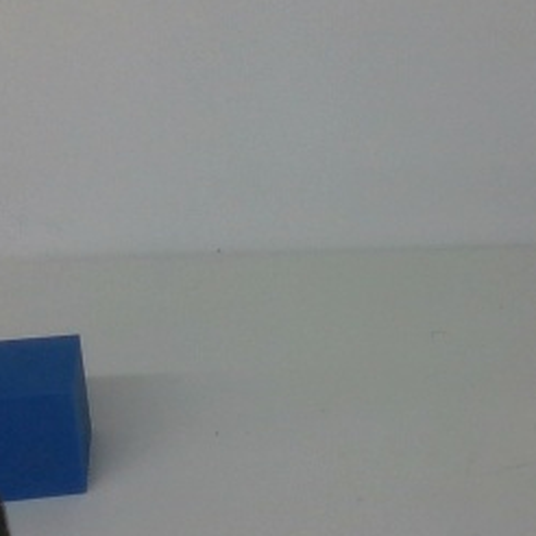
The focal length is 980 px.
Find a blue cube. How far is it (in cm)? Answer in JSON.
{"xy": [16, 395], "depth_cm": 39.7}
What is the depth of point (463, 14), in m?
0.589
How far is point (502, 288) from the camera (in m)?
0.597
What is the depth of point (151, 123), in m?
0.619
